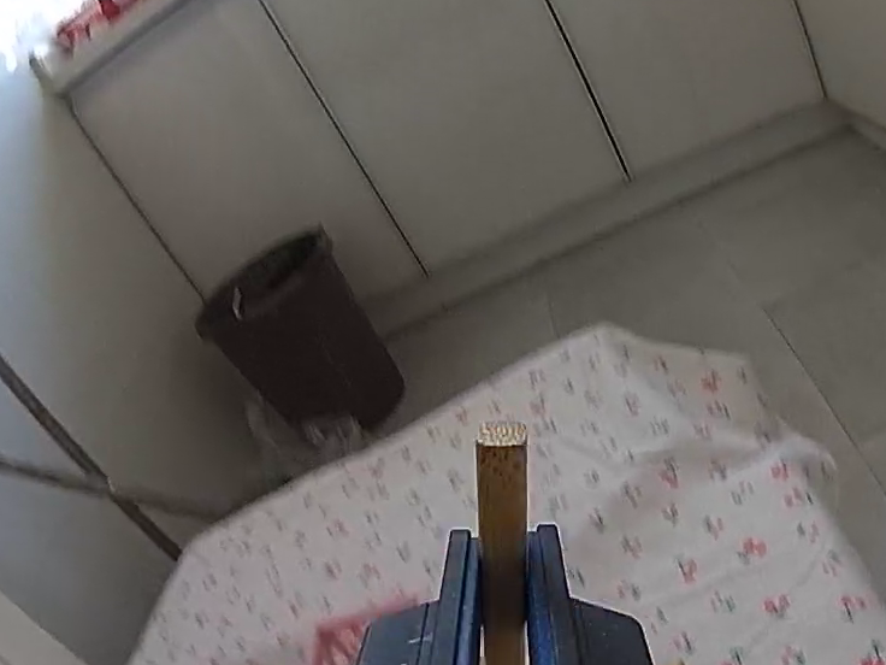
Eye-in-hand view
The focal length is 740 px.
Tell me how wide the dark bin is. 217 mm
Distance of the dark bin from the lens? 1066 mm
